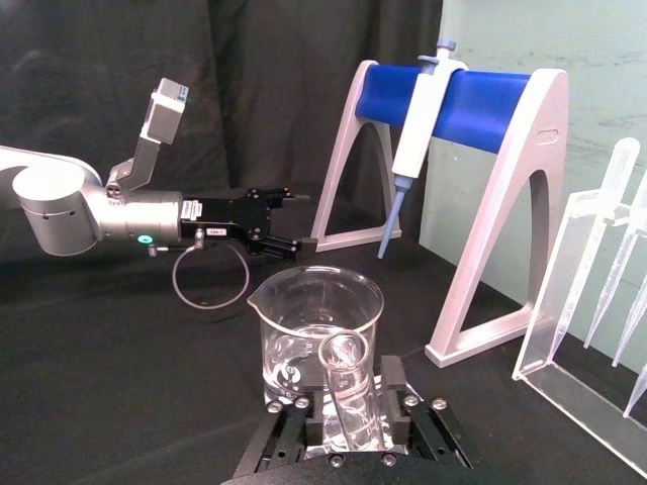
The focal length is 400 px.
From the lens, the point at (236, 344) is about 41.8 centimeters away.
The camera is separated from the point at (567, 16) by 65.6 centimeters.
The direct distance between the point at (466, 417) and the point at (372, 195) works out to 71.5 centimeters.
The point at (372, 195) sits 100.7 centimeters from the camera.
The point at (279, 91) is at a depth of 83.7 centimeters.
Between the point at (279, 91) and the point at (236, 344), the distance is 59.8 centimeters.
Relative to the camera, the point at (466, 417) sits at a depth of 34.7 centimeters.
